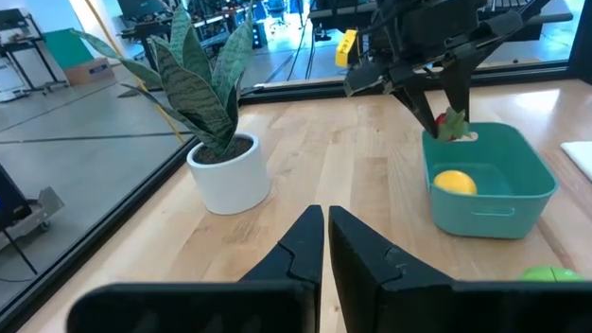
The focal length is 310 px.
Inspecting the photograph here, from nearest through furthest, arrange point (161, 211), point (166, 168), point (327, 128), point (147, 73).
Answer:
1. point (147, 73)
2. point (161, 211)
3. point (166, 168)
4. point (327, 128)

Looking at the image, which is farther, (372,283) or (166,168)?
(166,168)

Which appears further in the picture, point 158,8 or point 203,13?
point 203,13

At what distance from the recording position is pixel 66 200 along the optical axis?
7.194ft

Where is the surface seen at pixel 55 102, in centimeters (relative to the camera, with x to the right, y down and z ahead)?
(-387.7, -102.9, 492.6)

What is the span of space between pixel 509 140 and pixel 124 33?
4.488 metres

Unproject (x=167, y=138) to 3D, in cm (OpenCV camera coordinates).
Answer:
(-121.7, -26.5, 291.4)

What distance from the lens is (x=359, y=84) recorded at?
31.3 centimetres

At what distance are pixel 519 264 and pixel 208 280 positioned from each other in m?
0.291

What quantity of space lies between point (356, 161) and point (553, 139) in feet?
0.902

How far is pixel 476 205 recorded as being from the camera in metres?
0.271

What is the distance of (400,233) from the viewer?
0.318 metres

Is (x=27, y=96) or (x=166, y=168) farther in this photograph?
(x=27, y=96)

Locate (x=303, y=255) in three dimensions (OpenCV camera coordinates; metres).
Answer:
(0.002, 0.020, 0.069)

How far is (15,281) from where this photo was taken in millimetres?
1549

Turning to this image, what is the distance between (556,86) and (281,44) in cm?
459.4

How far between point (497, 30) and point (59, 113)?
5.499 m

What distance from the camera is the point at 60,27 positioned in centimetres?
492.9

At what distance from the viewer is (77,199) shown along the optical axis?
2169 millimetres

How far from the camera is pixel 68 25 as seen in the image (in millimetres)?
4974

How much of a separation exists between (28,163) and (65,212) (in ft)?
4.516

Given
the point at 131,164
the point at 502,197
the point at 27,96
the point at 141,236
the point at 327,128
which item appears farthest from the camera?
the point at 27,96

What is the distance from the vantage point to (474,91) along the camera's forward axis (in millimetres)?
618
